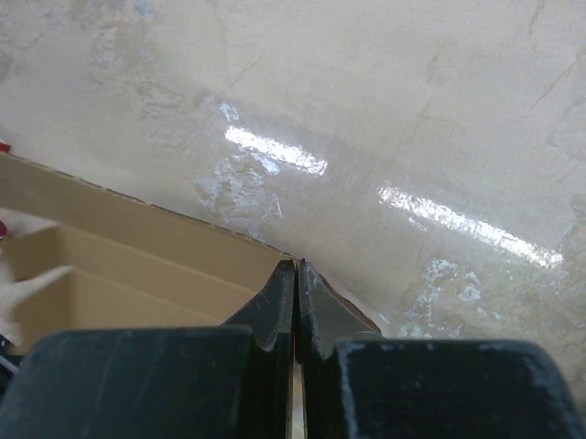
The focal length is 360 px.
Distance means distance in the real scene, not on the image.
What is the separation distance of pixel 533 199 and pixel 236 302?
0.252 m

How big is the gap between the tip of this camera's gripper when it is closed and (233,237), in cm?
15.5

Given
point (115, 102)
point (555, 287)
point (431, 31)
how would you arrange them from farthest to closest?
1. point (115, 102)
2. point (431, 31)
3. point (555, 287)

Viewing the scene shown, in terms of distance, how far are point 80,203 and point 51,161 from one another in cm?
13.0

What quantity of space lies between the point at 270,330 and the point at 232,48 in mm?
344

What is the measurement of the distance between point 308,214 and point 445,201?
117mm

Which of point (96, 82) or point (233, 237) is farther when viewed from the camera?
point (96, 82)

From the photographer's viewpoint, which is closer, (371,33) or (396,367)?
(396,367)

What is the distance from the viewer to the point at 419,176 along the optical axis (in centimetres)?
30.2

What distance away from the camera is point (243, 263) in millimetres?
293

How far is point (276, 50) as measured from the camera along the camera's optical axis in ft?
1.115

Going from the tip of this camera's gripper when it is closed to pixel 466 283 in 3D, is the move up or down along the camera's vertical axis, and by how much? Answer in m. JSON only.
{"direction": "down", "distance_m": 0.029}

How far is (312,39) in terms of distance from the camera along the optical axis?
0.330 m

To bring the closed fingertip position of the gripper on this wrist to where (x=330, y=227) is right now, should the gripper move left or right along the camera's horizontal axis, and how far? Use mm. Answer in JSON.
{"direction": "right", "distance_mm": 28}

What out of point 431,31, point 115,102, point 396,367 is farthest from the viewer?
point 115,102

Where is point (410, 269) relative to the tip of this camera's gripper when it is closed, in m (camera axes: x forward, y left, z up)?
(0.153, -0.094, -0.019)

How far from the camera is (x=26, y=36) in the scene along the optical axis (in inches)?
16.95

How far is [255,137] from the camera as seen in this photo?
34.4 cm

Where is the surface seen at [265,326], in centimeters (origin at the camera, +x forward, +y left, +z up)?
(8.1, 0.8, -2.3)

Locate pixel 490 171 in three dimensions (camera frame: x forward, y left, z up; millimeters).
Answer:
(287, -152, 43)

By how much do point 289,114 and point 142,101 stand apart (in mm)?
168

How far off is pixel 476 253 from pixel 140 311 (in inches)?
11.73

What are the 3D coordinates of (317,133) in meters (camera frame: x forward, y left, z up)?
(0.327, -0.015, 0.084)

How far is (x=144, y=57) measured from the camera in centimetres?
38.2

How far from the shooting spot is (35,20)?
42.7 centimetres

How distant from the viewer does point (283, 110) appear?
33.7 cm

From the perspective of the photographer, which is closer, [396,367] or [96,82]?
[396,367]
